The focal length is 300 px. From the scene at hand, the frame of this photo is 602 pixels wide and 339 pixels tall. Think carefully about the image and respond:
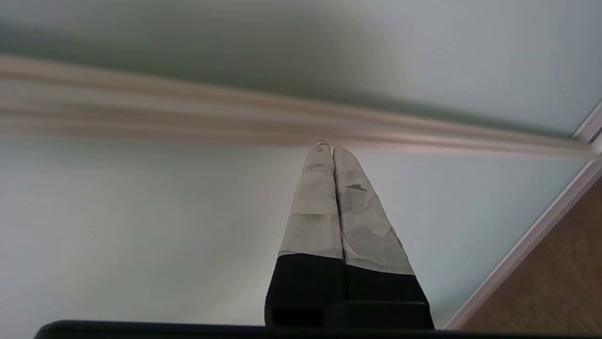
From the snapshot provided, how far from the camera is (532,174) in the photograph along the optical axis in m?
0.415

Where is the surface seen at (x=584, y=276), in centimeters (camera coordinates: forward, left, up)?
(58.6, -55.3, -20.5)

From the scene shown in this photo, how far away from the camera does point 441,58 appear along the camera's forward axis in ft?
0.836

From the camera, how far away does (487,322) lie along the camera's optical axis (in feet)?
2.341

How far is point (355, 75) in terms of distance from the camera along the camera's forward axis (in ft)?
0.762

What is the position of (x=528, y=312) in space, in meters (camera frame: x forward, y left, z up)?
(0.650, -0.493, -0.308)

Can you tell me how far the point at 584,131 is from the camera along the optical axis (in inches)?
16.16

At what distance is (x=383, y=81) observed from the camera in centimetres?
24.5

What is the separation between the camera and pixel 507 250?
0.565 m

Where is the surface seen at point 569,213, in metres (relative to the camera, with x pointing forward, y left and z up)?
(0.605, -0.542, -0.084)

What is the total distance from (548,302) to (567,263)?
95mm

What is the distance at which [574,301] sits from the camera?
1.946ft

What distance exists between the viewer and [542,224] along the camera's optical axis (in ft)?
1.818
